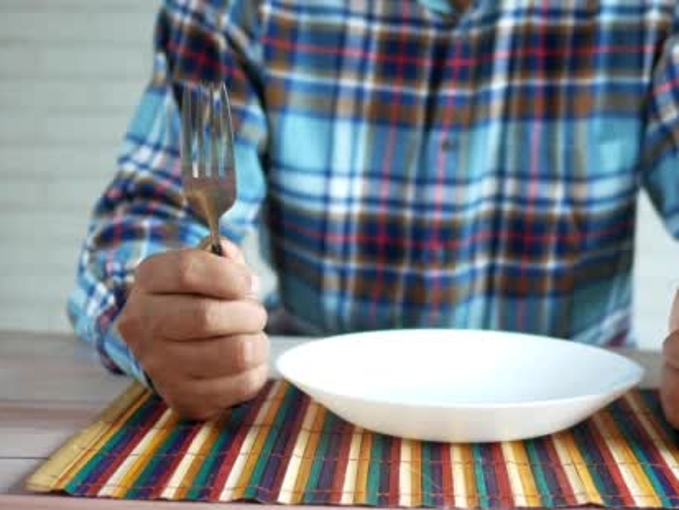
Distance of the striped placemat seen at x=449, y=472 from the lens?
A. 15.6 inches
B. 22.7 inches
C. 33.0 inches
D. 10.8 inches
C.

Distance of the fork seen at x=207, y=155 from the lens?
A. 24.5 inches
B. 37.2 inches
B.

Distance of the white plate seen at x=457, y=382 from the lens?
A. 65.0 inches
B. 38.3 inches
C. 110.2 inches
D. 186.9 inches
B.

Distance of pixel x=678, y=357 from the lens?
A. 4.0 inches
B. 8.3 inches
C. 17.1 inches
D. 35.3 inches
D.

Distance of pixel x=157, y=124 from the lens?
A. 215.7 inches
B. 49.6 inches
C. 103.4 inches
B.

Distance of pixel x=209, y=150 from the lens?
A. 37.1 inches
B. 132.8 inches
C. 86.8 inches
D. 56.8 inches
A.

